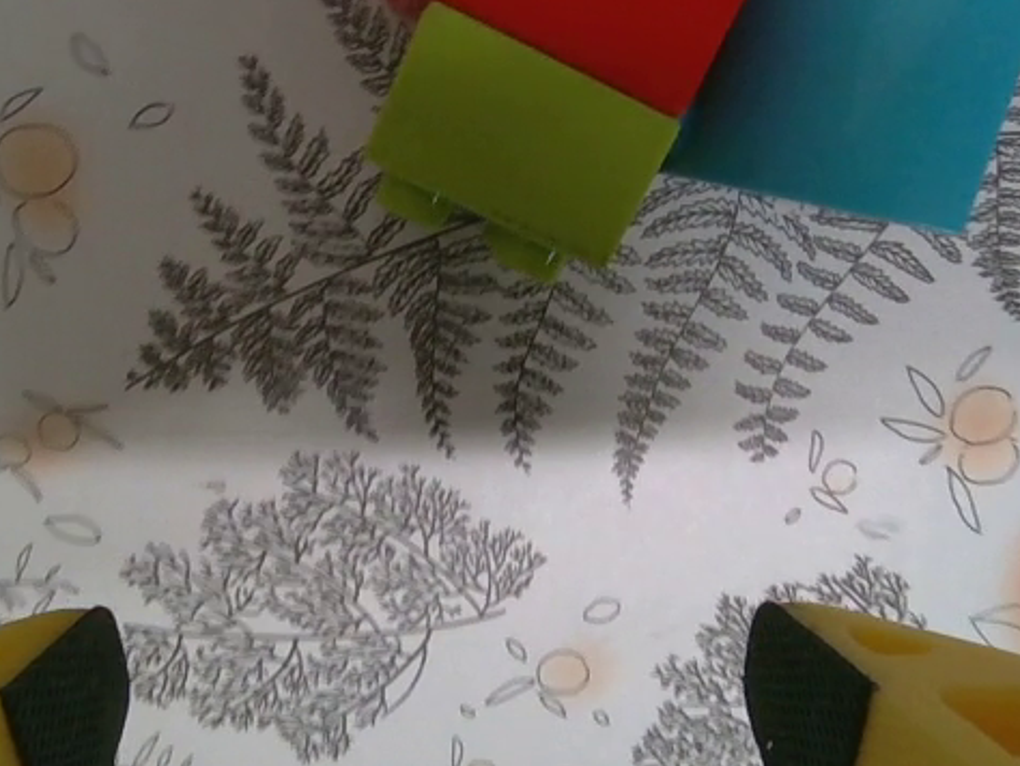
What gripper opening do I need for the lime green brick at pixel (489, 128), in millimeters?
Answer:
19 mm.
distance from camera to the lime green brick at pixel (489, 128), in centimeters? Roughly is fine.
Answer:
9 cm.
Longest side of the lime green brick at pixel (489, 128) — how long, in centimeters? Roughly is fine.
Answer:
3 cm.
